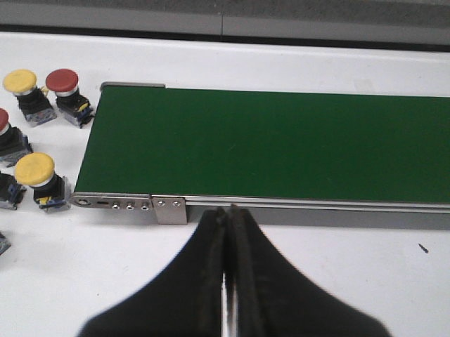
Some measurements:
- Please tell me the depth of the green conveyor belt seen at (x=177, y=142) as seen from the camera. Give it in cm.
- 38.3cm
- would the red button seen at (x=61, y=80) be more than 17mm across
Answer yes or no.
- yes
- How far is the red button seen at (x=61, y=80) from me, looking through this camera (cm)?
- 41.7cm
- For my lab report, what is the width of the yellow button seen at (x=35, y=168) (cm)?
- 3.6cm
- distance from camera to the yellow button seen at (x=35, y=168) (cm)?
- 34.8cm
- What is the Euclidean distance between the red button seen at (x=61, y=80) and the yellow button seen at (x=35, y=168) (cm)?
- 12.3cm
